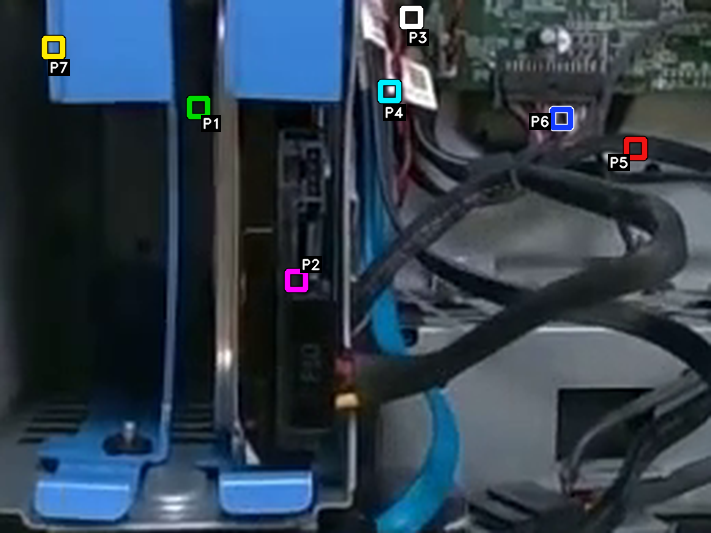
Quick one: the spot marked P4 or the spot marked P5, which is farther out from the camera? The spot marked P5.
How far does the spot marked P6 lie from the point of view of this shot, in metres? ~0.331 m.
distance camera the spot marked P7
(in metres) ~0.182 m.
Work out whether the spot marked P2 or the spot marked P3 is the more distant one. The spot marked P3.
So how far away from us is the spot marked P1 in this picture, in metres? ~0.212 m.
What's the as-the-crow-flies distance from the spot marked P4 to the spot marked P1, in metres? ~0.073 m.
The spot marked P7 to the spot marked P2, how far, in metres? ~0.059 m.
